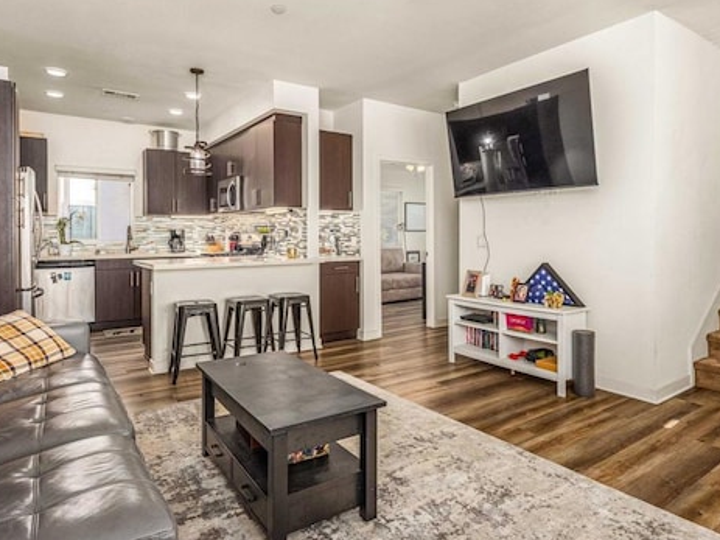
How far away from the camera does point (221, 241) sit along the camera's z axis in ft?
24.6

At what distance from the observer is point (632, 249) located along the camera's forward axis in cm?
363

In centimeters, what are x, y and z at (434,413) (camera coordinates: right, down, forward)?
(51, 98, 328)

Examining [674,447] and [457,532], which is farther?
[674,447]

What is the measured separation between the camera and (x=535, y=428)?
3.03 metres

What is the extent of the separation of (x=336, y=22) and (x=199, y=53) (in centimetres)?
144

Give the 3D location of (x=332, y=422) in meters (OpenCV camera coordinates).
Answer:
(-0.11, 0.61, 1.92)

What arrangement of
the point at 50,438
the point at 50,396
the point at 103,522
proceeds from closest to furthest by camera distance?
the point at 103,522 → the point at 50,438 → the point at 50,396

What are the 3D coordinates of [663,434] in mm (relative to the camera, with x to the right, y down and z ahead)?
(1876, 1018, 2914)

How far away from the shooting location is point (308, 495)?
6.31ft

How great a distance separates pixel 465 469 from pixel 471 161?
295cm

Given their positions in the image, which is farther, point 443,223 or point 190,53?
point 443,223

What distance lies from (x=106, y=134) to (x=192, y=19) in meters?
3.97

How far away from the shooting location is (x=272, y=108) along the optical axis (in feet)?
17.2

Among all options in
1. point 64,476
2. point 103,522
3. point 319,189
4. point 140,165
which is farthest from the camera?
point 140,165

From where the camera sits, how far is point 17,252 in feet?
11.4

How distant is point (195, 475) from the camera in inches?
96.1

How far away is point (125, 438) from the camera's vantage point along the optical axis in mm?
1874

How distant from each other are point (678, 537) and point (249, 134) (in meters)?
5.29

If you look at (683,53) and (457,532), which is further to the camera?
(683,53)

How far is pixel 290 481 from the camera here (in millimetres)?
2001

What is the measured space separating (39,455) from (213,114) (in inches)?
227

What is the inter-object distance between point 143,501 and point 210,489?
1021 millimetres
